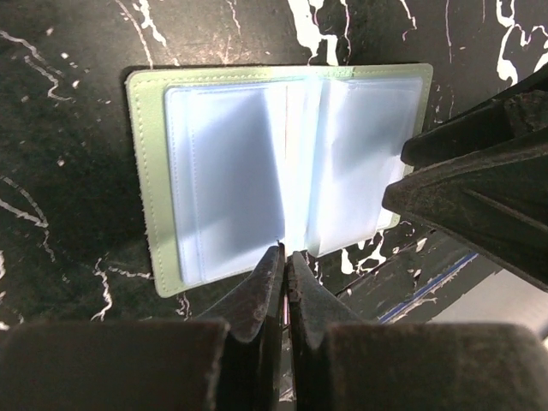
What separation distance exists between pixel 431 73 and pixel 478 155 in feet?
0.290

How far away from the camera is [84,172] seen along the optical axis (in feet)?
0.473

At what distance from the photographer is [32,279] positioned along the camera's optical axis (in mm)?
154

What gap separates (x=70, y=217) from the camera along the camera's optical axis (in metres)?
0.150

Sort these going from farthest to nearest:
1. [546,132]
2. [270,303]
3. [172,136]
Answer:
1. [172,136]
2. [546,132]
3. [270,303]

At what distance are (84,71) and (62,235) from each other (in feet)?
0.213

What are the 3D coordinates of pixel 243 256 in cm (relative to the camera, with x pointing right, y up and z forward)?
(-1.5, -2.6, 19.3)

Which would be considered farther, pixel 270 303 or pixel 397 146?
pixel 397 146

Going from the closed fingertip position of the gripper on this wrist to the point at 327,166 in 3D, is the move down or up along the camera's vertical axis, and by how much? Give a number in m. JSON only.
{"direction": "up", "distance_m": 0.039}

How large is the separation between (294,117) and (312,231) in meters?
0.068

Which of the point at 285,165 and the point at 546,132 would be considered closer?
the point at 546,132

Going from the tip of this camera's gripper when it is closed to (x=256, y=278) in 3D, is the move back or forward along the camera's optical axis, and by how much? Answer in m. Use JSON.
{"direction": "back", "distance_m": 0.043}

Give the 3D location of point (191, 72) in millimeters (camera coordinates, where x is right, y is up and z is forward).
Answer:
(-32, 51, 145)

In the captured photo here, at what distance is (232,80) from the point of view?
0.152 m

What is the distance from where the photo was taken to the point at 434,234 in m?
0.295

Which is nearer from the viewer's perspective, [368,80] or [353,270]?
[368,80]

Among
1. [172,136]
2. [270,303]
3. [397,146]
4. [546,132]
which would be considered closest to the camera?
[270,303]

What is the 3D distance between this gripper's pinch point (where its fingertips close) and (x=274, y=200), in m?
0.045

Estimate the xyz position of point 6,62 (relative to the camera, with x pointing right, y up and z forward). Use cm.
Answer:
(-8.3, 4.4, 11.8)

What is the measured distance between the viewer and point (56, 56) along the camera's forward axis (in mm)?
124

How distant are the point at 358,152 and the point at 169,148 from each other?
3.91 inches

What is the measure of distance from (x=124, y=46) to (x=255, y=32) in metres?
0.051

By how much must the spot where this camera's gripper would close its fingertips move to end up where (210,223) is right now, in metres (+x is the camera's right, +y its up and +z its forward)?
(-0.034, 0.011, 0.026)

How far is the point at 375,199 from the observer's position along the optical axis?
0.730 feet

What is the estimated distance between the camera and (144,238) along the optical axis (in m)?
0.169

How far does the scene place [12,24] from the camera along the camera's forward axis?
11.5cm

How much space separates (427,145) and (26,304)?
7.94 inches
